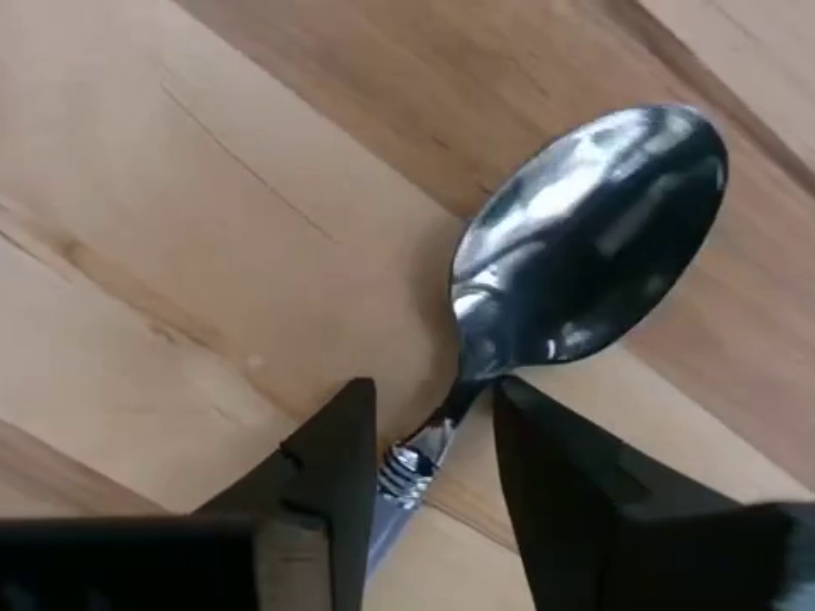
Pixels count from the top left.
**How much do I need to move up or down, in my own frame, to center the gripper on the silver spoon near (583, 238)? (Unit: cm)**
Nudge it 3.5 cm up.

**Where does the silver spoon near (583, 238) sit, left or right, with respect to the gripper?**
The answer is right.

